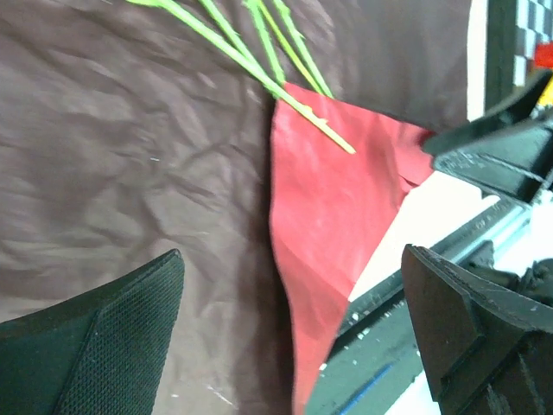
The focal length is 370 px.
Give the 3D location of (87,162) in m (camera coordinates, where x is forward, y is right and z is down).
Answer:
(0.188, -0.092, -0.022)

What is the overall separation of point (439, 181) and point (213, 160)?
310 mm

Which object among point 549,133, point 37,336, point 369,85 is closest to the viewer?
point 37,336

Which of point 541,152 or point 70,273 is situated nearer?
point 70,273

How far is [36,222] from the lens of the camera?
17.7cm

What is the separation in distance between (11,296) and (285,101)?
0.606ft

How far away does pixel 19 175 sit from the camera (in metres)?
0.171

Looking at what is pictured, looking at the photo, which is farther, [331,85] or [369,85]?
[369,85]

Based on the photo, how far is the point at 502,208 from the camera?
0.592 metres

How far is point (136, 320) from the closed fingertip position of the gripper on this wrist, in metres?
0.065

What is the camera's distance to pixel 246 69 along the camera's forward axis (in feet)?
0.782

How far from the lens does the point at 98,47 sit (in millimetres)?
183

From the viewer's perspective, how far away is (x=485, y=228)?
0.551 metres

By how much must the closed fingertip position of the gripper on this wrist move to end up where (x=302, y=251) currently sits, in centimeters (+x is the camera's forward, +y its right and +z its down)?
(12.1, 1.1, 1.2)

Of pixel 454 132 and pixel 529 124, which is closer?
pixel 529 124

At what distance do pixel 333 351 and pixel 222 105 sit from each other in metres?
0.240

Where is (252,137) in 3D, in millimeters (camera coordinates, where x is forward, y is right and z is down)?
(249, -15, -47)

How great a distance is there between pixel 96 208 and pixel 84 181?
0.049 ft

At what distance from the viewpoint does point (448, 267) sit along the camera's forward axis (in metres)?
0.116

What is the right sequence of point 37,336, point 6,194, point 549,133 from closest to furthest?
point 37,336
point 6,194
point 549,133

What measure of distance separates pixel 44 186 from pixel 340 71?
223 millimetres

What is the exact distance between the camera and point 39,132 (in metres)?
0.173

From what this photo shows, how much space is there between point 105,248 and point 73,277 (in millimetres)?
20

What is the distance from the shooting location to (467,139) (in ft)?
1.074

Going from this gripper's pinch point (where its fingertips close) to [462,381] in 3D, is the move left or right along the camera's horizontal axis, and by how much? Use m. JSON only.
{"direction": "right", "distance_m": 0.041}

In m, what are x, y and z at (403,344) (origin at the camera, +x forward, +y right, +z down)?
(0.415, 0.144, 0.155)

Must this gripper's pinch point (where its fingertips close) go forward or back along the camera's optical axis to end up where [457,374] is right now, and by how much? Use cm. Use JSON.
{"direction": "back", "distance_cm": 5.1}
